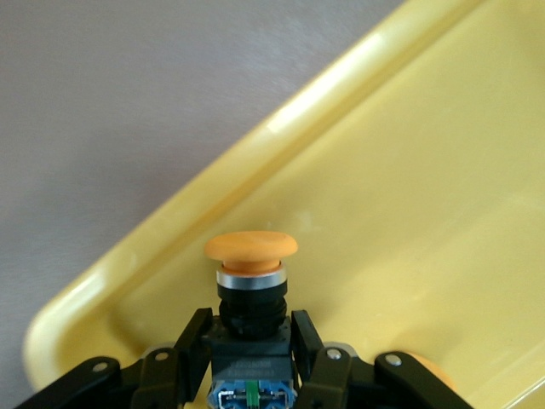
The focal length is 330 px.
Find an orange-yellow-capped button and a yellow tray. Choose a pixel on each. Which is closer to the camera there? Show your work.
Orange-yellow-capped button: at (250, 253), depth ≈ 13.1 cm
Yellow tray: at (400, 168), depth ≈ 17.2 cm
Depths: 13.1 < 17.2
Closer: orange-yellow-capped button
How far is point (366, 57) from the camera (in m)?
0.139
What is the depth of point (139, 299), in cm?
17.3
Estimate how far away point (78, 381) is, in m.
0.101
